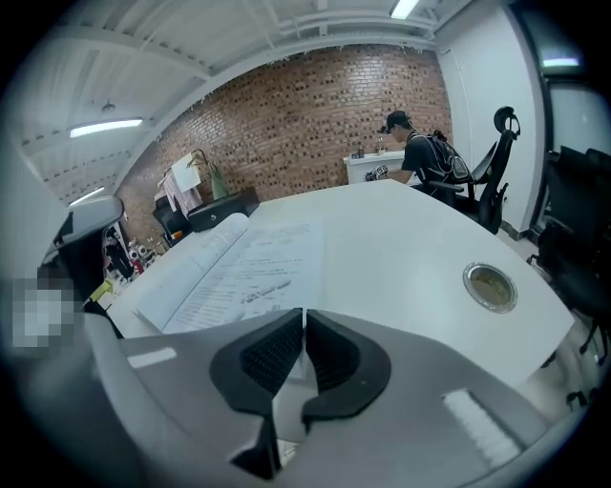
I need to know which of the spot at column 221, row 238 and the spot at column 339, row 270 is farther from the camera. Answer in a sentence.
The spot at column 221, row 238 is the more distant one.
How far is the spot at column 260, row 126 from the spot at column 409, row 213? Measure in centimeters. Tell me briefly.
About 225.5 cm.
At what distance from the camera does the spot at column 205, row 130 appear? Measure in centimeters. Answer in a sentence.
I'd estimate 169.8 cm.
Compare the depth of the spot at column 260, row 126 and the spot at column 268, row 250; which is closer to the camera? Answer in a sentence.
The spot at column 268, row 250 sits closer.
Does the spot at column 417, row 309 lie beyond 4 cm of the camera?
yep
